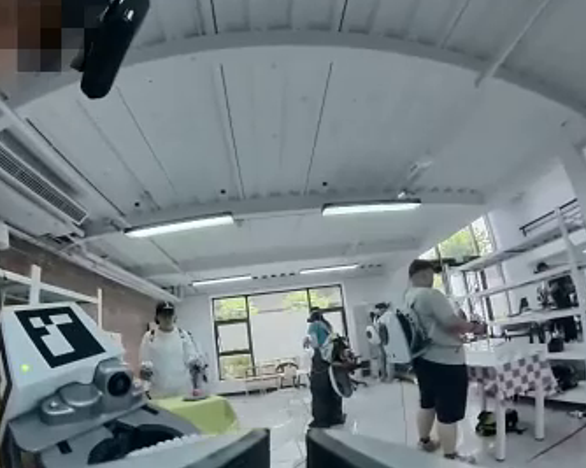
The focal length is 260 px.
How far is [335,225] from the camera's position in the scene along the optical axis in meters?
4.186

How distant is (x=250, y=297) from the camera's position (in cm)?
477.9

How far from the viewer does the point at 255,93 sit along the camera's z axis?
6.297 feet

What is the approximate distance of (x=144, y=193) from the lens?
274.1 centimetres

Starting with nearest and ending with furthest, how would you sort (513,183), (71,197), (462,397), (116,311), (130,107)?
(462,397), (130,107), (71,197), (513,183), (116,311)

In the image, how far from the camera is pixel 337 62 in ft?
5.409

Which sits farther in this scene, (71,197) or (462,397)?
(71,197)

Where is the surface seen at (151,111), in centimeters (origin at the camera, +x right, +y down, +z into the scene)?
(-103.0, -95.3, 185.1)

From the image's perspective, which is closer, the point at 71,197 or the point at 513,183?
the point at 71,197

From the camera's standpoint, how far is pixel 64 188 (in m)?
2.264

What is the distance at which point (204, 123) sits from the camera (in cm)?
209.3

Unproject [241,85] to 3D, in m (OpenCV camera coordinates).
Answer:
(-0.355, -1.062, 1.827)

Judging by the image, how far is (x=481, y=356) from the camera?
1842mm

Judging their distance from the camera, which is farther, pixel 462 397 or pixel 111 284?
pixel 111 284

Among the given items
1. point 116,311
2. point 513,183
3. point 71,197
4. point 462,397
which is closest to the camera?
point 462,397

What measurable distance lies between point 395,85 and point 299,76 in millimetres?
734

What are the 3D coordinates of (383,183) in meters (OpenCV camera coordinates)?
(1.107, -0.653, 3.263)

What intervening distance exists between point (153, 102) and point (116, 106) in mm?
269

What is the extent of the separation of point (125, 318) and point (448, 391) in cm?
473.0

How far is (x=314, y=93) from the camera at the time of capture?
6.527ft

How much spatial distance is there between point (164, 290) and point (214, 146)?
3328mm

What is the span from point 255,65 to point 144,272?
4061 mm

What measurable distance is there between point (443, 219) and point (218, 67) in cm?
409.7
